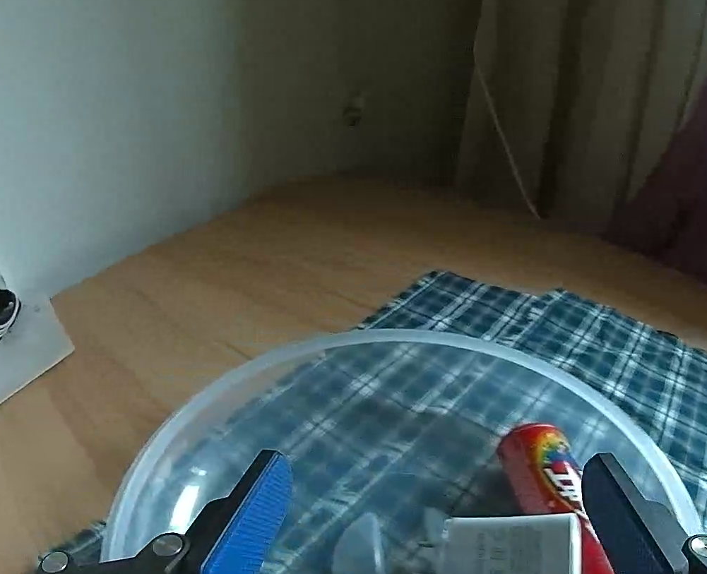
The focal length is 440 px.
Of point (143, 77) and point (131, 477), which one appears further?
point (143, 77)

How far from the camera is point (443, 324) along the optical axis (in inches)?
11.25

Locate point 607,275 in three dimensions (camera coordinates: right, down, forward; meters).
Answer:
(0.233, -0.015, 0.354)

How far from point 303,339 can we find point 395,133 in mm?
457

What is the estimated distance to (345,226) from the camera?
436 millimetres

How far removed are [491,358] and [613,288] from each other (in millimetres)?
211

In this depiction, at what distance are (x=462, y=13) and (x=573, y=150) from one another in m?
0.29

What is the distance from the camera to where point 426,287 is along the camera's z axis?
32.8 centimetres

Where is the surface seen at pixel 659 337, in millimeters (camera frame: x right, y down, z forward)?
(228, 33, 266)

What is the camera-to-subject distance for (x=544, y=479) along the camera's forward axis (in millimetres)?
141

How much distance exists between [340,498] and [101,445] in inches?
5.36

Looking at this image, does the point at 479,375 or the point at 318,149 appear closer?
the point at 479,375

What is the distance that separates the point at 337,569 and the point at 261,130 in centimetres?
46.8

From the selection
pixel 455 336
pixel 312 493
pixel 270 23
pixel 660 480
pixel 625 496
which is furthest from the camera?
pixel 270 23

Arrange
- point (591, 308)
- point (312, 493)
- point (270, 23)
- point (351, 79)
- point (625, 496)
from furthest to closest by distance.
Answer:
1. point (351, 79)
2. point (270, 23)
3. point (591, 308)
4. point (312, 493)
5. point (625, 496)

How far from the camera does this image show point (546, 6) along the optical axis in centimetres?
50.5

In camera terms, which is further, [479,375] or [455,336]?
[479,375]

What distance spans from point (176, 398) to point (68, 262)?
0.25 m

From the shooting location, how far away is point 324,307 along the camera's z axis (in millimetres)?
307

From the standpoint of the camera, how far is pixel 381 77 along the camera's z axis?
0.57 m

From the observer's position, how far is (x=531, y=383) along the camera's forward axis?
0.622 ft

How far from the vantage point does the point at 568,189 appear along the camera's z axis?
2.005 feet

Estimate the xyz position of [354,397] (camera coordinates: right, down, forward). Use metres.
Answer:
(0.000, 0.058, 0.227)
